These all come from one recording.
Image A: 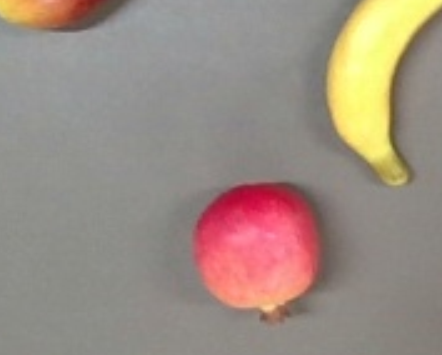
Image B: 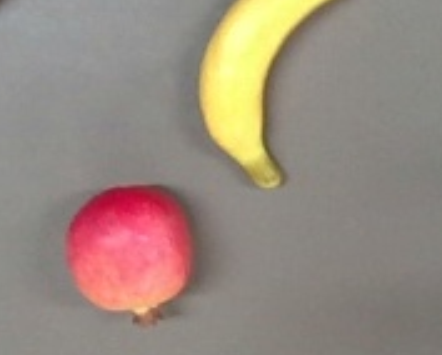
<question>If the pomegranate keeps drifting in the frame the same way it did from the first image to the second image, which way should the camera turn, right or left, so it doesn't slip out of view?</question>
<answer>left</answer>
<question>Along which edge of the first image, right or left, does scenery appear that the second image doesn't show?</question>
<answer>left</answer>
